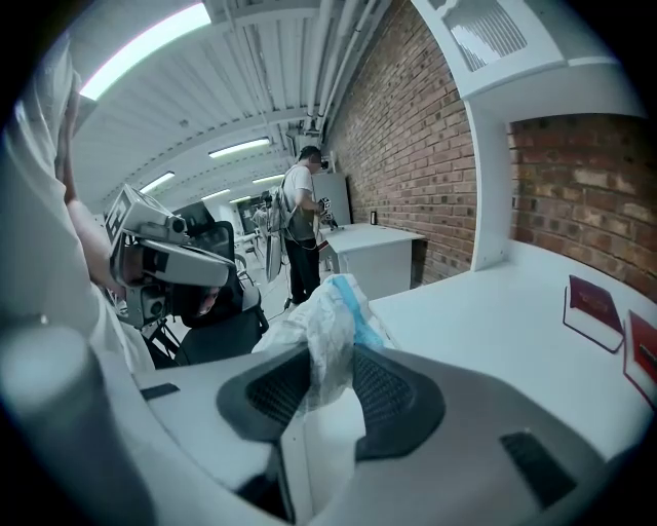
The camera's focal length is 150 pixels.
Q1. Check which of the point at 206,355 and the point at 368,155 is farther from the camera.
[1] the point at 206,355
[2] the point at 368,155
A1. 2

Q2. How far back from the point at 380,274 is the point at 327,184 along the optical axis?
[1] 2.1 feet
[2] 3.6 feet
[3] 1.3 feet
A2. 2

Q3. distance the point at 438,165 and the point at 327,184
[1] 7.9 feet
[2] 5.4 feet
[3] 3.7 feet
A3. 2

Q4. hey which is further back, the point at 438,165 or the point at 195,179
[1] the point at 195,179
[2] the point at 438,165
A4. 1

Q5. I'd like the distance from the camera to the point at 338,214.
[1] 7.3 feet
[2] 14.5 feet
A5. 1

